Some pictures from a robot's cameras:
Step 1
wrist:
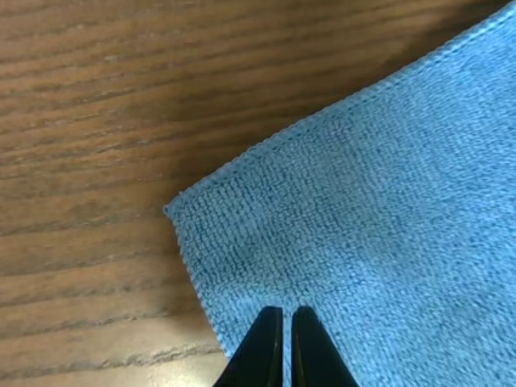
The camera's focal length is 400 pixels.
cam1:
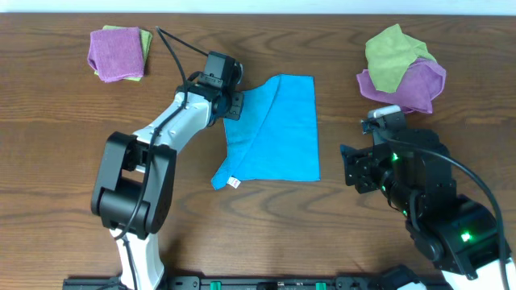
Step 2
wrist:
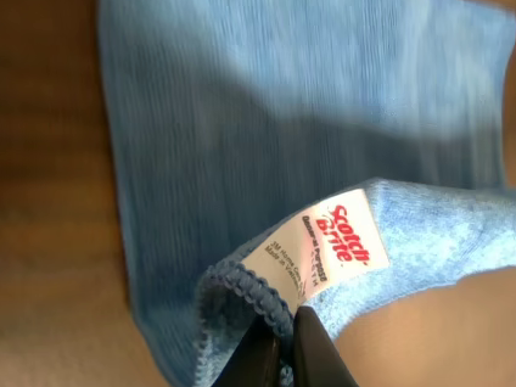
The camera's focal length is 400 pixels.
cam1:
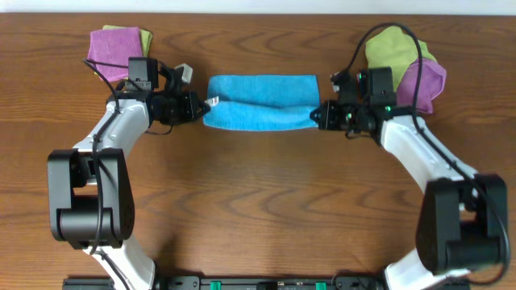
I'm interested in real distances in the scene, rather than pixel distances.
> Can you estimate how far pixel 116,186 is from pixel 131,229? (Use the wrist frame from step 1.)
0.015 m
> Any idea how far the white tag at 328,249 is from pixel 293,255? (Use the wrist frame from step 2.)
0.019 m
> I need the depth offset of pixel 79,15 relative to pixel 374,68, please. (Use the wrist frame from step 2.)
-0.084 m
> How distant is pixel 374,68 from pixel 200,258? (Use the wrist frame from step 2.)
0.142 m
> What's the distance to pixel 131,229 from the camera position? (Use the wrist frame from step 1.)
0.131 m
